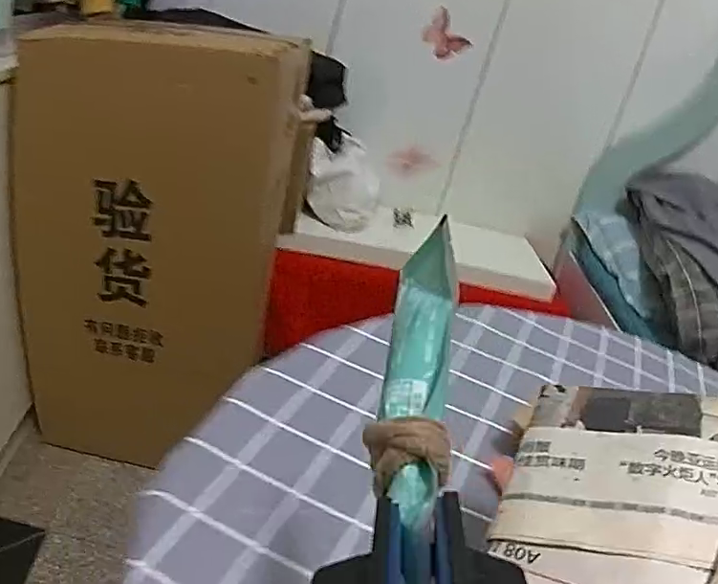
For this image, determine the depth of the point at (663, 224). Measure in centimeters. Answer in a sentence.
In camera coordinates, the point at (663, 224) has a depth of 129.1 cm.
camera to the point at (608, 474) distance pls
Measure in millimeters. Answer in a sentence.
The estimated depth of the point at (608, 474) from the camera is 181 mm.
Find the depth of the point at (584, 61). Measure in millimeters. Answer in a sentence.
The camera sees the point at (584, 61) at a depth of 1414 mm.
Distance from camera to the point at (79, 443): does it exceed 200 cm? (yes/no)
No
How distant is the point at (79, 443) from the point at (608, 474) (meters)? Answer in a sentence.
Measured in 3D, the distance from the point at (608, 474) to the point at (79, 443) is 1.181 m.
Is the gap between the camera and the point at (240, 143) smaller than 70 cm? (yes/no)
No
